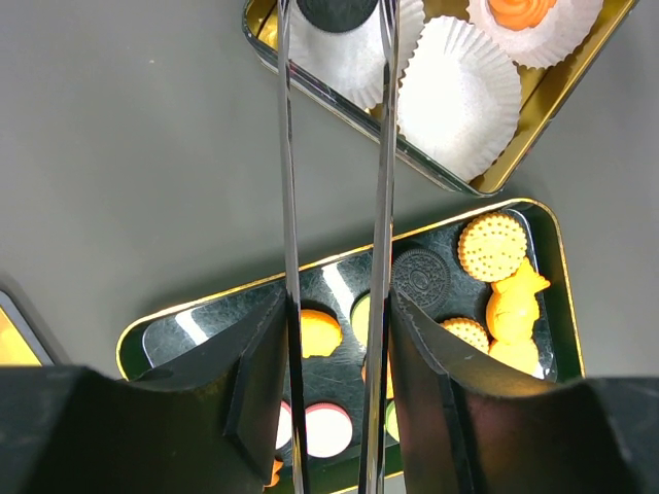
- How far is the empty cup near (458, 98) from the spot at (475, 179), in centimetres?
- 5.3 cm
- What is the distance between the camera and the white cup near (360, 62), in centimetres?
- 25.2 cm
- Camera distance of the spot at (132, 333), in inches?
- 10.9 in
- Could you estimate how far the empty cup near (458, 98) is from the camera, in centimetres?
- 25.2 cm
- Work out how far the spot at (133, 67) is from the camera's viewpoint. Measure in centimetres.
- 25.3 cm
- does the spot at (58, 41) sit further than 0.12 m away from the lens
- Yes
